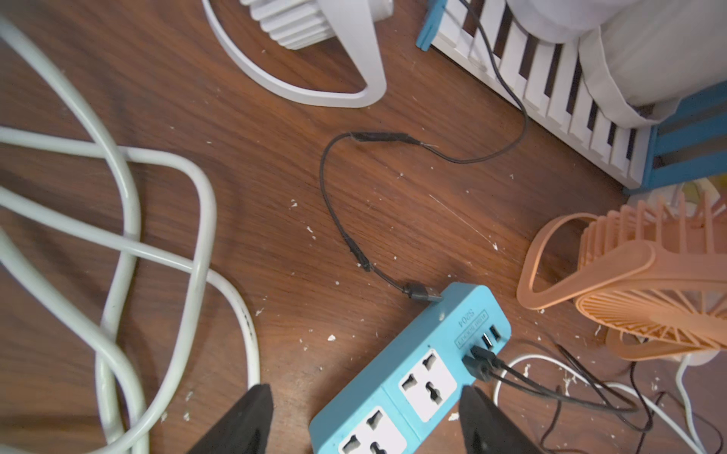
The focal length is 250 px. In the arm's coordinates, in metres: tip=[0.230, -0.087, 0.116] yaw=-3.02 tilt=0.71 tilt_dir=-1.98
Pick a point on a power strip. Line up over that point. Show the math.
Power strip: at (387, 410)
Going straight down, the gripper lands at: (309, 328)
Gap right in the image ≈ 0.044 m
Gap up in the image ≈ -0.045 m
Image right, in the arm's axes = (cos(yaw), sin(yaw)) = (cos(-3.02), sin(-3.02)) = (-0.993, -0.121)
Image up, in the arm's axes = (-sin(yaw), cos(yaw)) = (0.121, -0.993)
Move = gap right × image right + gap up × image up = 0.044 × (-0.993, -0.121) + (-0.045) × (0.121, -0.993) = (-0.049, 0.039) m
Goal = tip + move = (0.230, -0.087) + (-0.049, 0.039) = (0.181, -0.048) m
Length of the move = √((-0.049)² + 0.039²) = 0.063 m
Lined up to begin with (within 0.02 m)? 0.063 ≥ 0.02, so no
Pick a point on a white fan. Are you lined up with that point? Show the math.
White fan: at (299, 22)
Going straight down, the gripper lands at: (309, 328)
Gap right in the image ≈ -0.022 m
Gap up in the image ≈ 0.169 m
Image right, in the arm's axes = (cos(yaw), sin(yaw)) = (cos(-3.02), sin(-3.02)) = (-0.993, -0.121)
Image up, in the arm's axes = (-sin(yaw), cos(yaw)) = (0.121, -0.993)
Move = gap right × image right + gap up × image up = -0.022 × (-0.993, -0.121) + 0.169 × (0.121, -0.993) = (0.042, -0.165) m
Goal = tip + move = (0.230, -0.087) + (0.042, -0.165) = (0.272, -0.252) m
Length of the move = √(0.042² + (-0.165)²) = 0.170 m
Lined up (within 0.02 m)? 0.170 ≥ 0.02, so no
